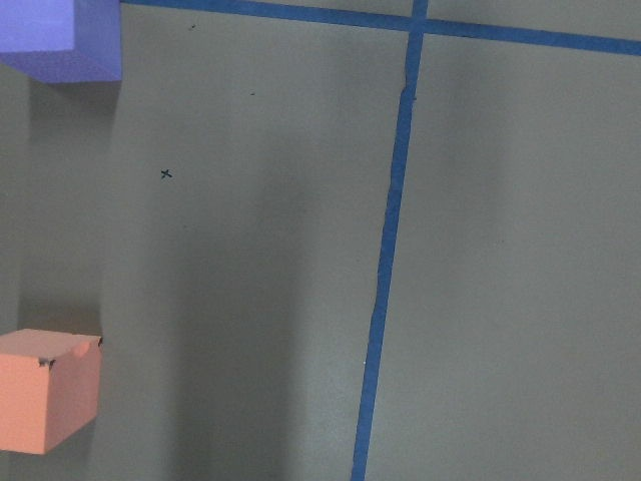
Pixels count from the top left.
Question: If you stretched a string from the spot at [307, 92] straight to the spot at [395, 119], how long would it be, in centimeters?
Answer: 6.4 centimeters

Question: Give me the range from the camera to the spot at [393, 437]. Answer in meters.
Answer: 0.331 meters

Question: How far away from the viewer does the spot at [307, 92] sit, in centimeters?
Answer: 32.7 centimeters

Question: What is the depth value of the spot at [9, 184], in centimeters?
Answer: 34.0 centimeters

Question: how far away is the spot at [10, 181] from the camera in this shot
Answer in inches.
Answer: 13.4 inches

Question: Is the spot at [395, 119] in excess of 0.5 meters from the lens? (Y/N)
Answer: N

